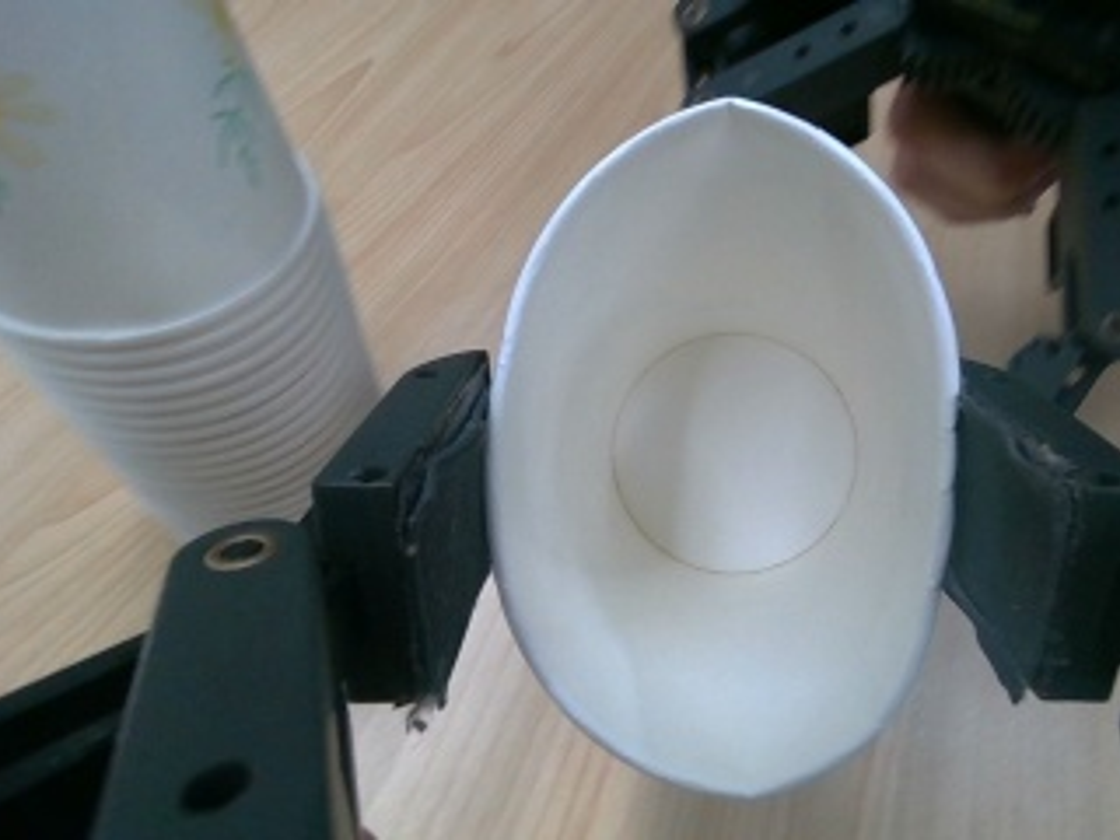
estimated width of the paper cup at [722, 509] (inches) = 2.3
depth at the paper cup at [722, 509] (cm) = 13.9
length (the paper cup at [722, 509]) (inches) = 3.3
